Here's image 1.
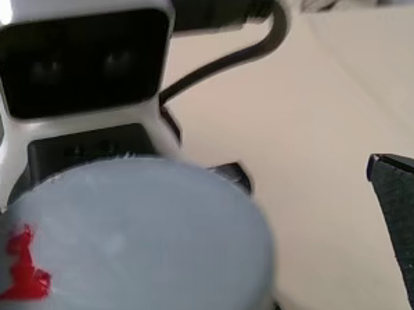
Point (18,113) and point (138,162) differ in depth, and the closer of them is point (138,162).
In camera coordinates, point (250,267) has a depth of 8.1cm.
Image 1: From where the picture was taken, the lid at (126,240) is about 8.2cm away.
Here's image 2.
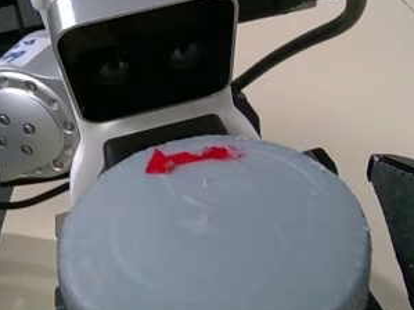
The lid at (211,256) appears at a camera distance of 7.3cm.
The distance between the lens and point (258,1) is 14.7cm.
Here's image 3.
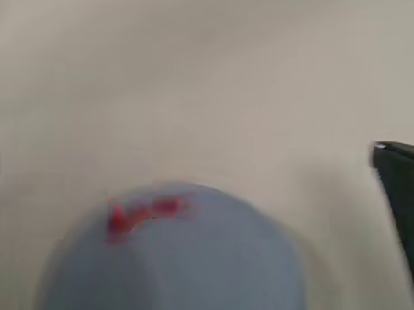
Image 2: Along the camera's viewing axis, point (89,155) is 15.1cm out.
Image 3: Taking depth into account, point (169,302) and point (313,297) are 2.8cm apart.
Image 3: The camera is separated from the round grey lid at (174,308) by 9.6cm.
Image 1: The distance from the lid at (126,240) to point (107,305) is 1.2cm.
